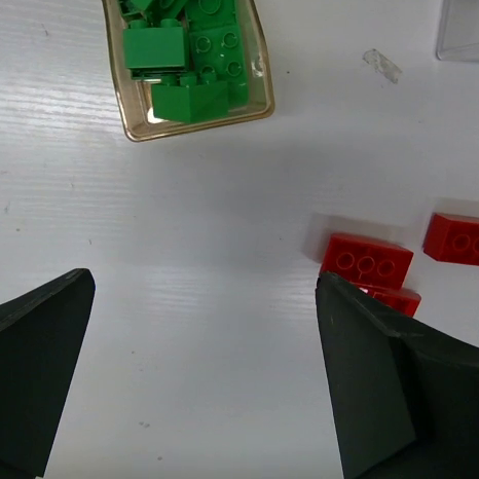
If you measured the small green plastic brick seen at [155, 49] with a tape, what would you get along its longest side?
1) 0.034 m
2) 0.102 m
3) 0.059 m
1) 0.034 m
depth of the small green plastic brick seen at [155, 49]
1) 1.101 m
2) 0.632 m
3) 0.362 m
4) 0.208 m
4) 0.208 m
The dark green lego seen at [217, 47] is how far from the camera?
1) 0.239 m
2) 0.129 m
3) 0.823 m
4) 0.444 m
1) 0.239 m
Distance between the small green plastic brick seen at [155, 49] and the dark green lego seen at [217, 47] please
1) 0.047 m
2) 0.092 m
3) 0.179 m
1) 0.047 m
